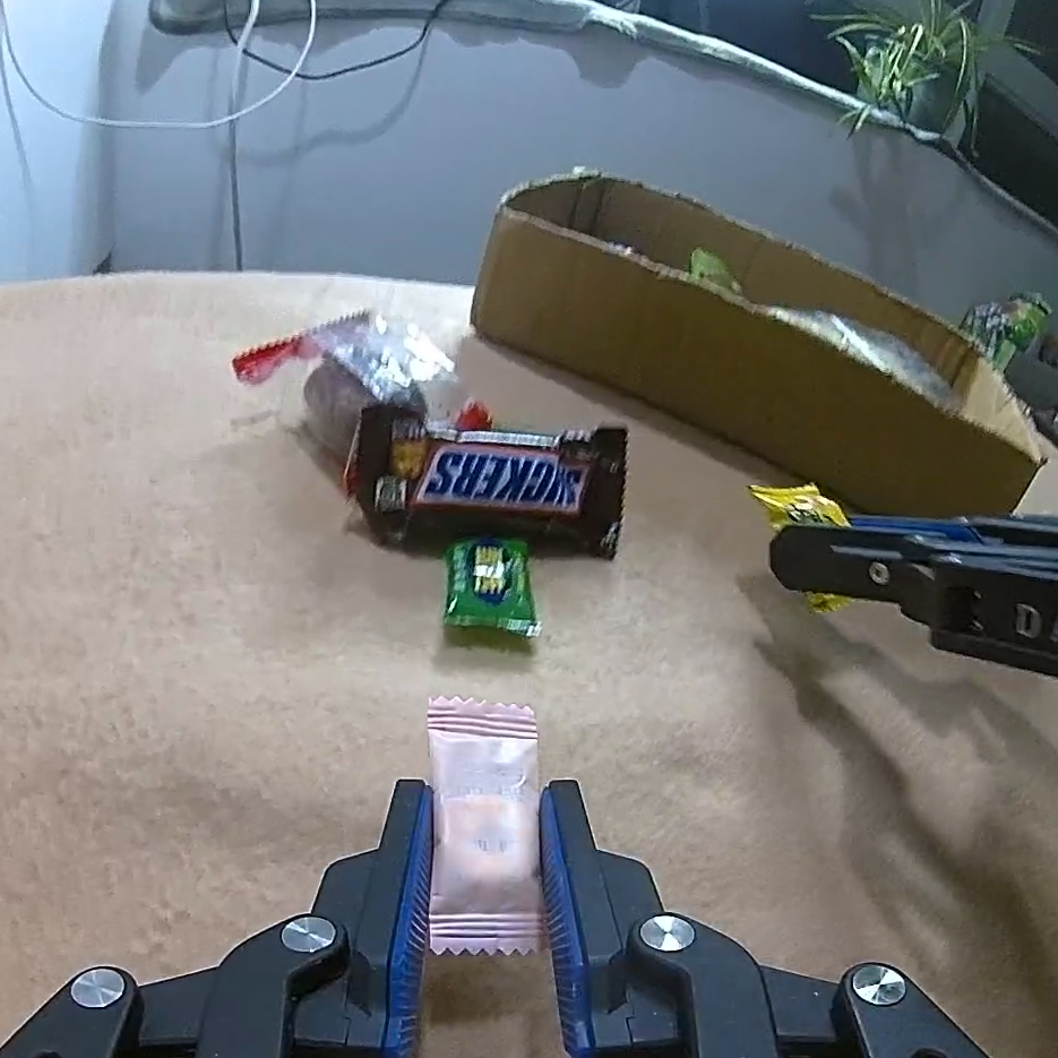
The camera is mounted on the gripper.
Does the small green packet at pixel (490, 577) span less than 0.4 inches in width? Reply YES or NO. NO
With respect to the picture, does the small green packet head down or up to reach the cardboard box at pixel (628, 321)? Up
